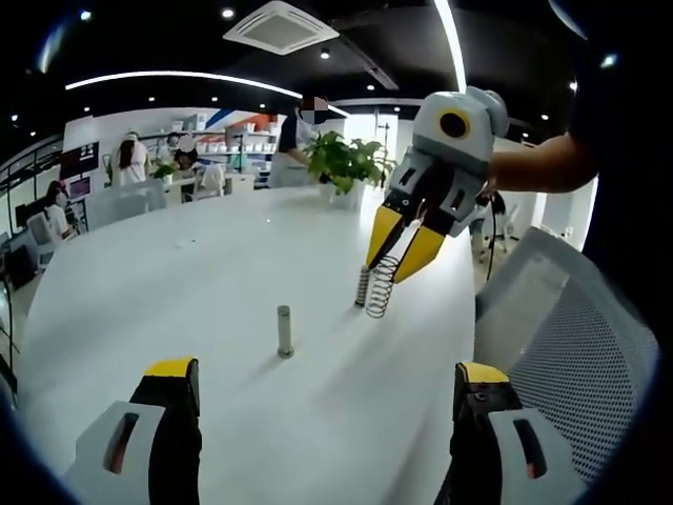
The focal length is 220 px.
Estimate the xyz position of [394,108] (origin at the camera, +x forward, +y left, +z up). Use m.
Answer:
(4.307, -1.513, 3.685)

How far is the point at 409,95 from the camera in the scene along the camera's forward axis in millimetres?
3734

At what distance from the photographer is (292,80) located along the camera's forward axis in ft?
12.080

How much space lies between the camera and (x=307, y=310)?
28.1 centimetres

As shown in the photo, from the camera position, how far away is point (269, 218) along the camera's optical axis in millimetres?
693

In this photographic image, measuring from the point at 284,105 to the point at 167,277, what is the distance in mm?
5883

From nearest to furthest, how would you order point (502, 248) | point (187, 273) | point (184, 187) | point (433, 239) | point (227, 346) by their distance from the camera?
point (433, 239) → point (227, 346) → point (187, 273) → point (184, 187) → point (502, 248)

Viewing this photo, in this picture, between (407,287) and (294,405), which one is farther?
(407,287)

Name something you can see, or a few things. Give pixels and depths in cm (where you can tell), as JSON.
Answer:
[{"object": "spring", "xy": [379, 287]}, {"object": "pin", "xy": [283, 329], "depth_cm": 19.5}]

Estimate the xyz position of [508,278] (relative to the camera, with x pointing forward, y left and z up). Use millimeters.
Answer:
(292, -301, -29)

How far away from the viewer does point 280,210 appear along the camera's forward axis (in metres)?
0.802

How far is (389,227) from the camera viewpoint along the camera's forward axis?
0.524 feet

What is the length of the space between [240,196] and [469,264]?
1110mm

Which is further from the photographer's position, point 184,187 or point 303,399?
point 184,187

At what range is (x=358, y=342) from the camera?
0.770 ft

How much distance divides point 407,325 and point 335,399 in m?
0.141

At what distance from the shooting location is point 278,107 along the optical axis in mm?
4515

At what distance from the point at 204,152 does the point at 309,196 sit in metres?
4.241
